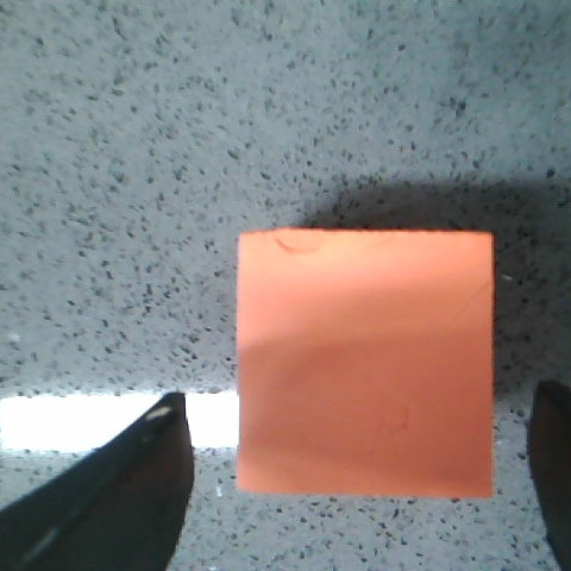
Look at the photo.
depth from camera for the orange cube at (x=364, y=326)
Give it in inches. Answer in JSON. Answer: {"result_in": 4.7}
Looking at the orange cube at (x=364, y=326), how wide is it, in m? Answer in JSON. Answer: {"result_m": 0.052}
